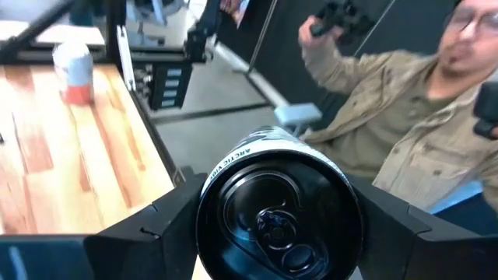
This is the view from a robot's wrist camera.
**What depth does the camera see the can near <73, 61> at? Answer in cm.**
48.1 centimetres

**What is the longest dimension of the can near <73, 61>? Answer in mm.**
132 millimetres

